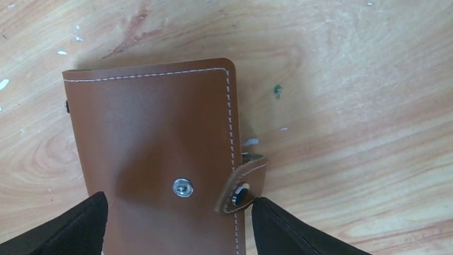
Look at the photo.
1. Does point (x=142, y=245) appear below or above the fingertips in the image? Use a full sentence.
Point (x=142, y=245) appears below the fingertips in the image.
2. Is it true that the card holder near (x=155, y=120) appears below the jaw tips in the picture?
No.
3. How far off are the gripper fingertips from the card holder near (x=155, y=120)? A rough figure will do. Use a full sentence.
The Euclidean distance from the gripper fingertips to the card holder near (x=155, y=120) is 4 cm.
